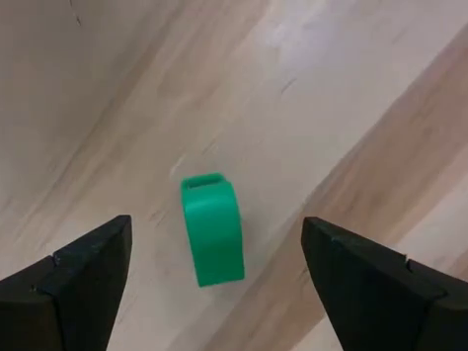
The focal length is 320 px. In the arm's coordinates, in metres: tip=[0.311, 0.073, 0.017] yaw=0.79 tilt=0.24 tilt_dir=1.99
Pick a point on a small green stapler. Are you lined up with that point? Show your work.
Small green stapler: at (213, 229)
Going straight down, the gripper lands at: (218, 236)
Gap right in the image ~ -0.003 m
Gap up in the image ~ 0.004 m
Image right, in the arm's axes = (cos(yaw), sin(yaw)) = (cos(0.79), sin(0.79)) = (0.704, 0.710)
Image up, in the arm's axes = (-sin(yaw), cos(yaw)) = (-0.710, 0.704)
Move = gap right * image right + gap up * image up = -0.003 * (0.704, 0.710) + 0.004 * (-0.710, 0.704) = (-0.005, 0.001) m
Goal = tip + move = (0.311, 0.073) + (-0.005, 0.001) = (0.306, 0.074) m
Distance to move = sqrt((-0.005)**2 + 0.001**2) = 0.005 m
Lined up (within 0.02 m)? 0.005 < 0.02, so yes
